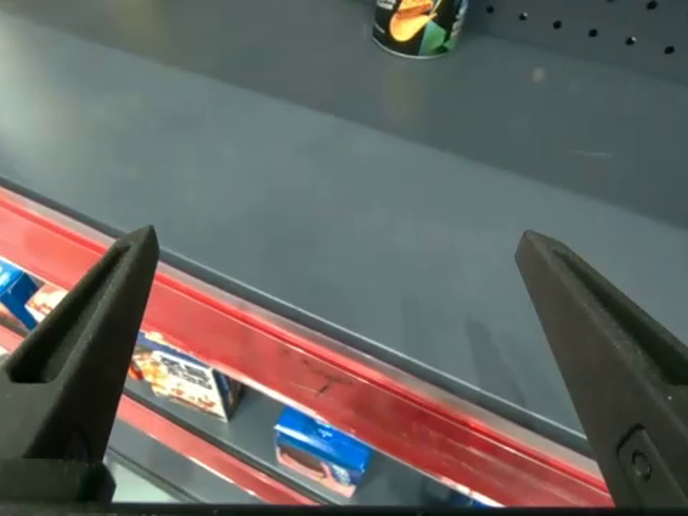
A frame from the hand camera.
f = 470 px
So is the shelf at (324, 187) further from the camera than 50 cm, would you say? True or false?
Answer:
false
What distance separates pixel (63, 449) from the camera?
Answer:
about 6.9 cm
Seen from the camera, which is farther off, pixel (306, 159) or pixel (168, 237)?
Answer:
pixel (306, 159)
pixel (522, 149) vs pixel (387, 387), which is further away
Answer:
pixel (522, 149)
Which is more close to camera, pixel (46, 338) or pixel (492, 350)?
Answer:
pixel (46, 338)
